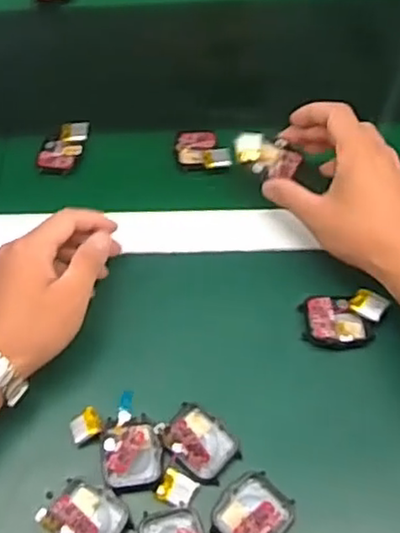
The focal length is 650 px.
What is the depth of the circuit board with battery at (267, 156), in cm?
52.2
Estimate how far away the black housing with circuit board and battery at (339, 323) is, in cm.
47.0
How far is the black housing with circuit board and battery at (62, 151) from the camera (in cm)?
60.2
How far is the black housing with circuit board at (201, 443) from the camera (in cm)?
42.3
